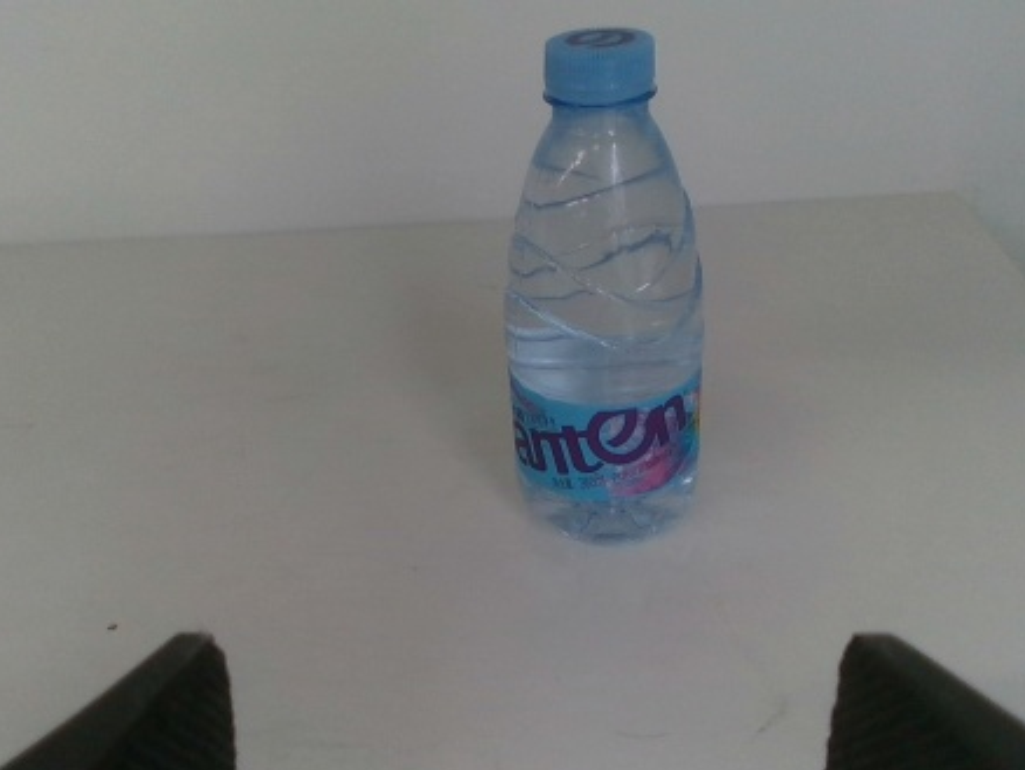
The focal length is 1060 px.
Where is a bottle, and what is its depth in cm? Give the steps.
Position in the image: (604, 267)
Opposite edges: (508, 285), (700, 285)
Size in the image = 700 - 508 = 192 px
Physical size ≈ 5.9 cm
Depth = focal length × physical size / size in the image = 1060 × 5.9 / 192 = 32.6 cm
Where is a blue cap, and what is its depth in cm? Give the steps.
Position in the image: (600, 59)
Opposite edges: (546, 66), (654, 66)
Size in the image = 654 - 546 = 108 px
Physical size ≈ 2.9 cm
Depth = focal length × physical size / size in the image = 1060 × 2.9 / 108 = 28.5 cm
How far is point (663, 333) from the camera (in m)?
0.32
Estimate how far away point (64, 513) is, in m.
0.41
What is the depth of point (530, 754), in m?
0.30
